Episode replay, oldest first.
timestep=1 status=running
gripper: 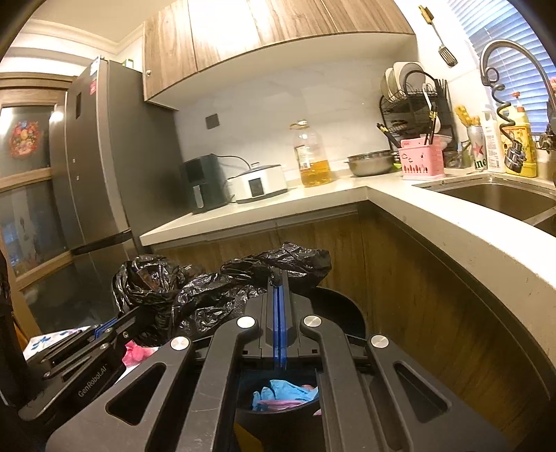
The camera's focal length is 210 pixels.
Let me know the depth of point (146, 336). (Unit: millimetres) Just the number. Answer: 138
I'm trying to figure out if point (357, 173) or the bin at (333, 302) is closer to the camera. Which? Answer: bin at (333, 302)
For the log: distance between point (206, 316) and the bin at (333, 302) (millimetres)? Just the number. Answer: 222
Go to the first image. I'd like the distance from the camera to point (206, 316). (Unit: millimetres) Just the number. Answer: 118
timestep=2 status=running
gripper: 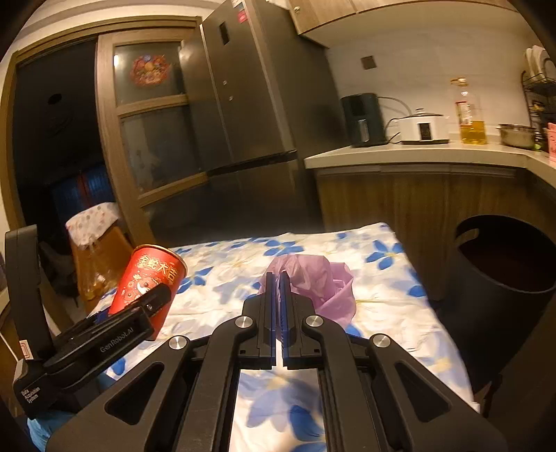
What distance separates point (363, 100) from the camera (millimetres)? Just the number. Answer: 940
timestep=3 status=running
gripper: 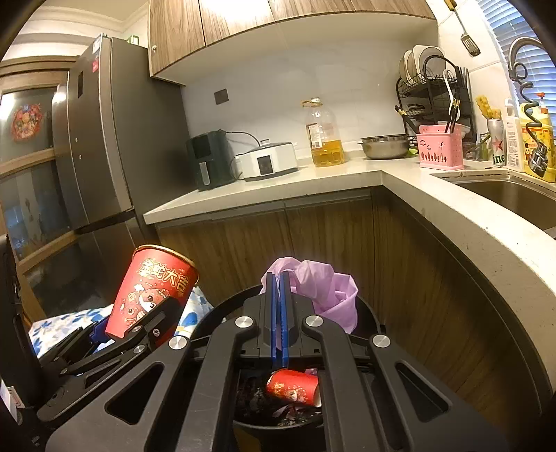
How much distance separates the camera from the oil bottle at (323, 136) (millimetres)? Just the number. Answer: 910
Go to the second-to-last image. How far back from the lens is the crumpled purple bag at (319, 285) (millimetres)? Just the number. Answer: 140
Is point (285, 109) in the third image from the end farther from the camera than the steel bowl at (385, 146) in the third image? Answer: yep
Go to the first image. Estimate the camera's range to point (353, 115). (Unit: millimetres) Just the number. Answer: 1091
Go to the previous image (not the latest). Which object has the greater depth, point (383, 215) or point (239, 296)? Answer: point (383, 215)
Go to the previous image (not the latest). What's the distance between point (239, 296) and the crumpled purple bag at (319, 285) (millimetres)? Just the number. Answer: 252
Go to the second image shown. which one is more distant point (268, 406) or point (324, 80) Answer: point (324, 80)
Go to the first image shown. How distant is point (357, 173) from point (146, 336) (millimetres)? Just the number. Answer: 1075
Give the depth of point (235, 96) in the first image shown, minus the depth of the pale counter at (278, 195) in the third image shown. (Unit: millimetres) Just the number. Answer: 461
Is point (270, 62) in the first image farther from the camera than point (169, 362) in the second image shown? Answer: yep
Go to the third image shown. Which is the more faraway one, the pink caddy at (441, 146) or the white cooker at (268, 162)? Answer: white cooker
